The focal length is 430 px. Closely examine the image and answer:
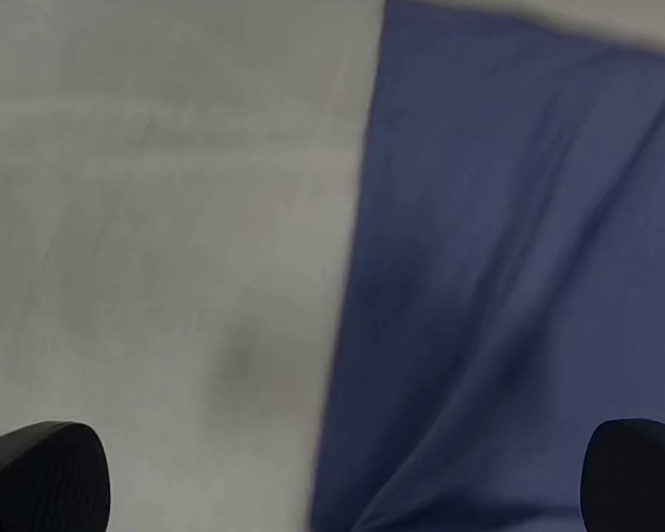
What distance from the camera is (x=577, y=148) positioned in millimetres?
299

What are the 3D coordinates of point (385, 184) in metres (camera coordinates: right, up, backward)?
(0.034, 0.053, -0.278)

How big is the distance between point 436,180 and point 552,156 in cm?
10.1

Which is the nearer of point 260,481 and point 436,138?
point 260,481

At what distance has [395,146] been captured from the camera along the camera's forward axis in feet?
0.969

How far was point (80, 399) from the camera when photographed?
0.672 ft

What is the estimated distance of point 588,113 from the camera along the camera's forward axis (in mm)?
320

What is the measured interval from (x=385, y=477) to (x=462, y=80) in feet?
1.013

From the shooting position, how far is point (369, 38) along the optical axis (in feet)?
1.206

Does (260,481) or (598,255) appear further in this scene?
(598,255)

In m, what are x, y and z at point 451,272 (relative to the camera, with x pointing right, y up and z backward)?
(0.069, -0.005, -0.246)

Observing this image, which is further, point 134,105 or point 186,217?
point 134,105

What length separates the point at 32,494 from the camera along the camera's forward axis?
5.5 cm

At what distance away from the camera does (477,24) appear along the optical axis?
0.388m

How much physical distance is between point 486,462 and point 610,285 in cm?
14.0

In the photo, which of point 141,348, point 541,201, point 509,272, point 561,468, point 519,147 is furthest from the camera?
point 519,147

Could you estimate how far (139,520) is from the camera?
6.95 inches

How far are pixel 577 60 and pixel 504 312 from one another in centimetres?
30.8

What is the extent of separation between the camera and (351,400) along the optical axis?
0.209m

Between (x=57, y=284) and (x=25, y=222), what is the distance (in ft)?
0.220

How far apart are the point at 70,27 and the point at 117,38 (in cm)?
9.7

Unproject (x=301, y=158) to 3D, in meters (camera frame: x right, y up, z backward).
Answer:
(-0.022, 0.073, -0.289)

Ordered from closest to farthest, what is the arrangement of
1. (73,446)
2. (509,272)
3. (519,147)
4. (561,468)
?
(73,446), (561,468), (509,272), (519,147)
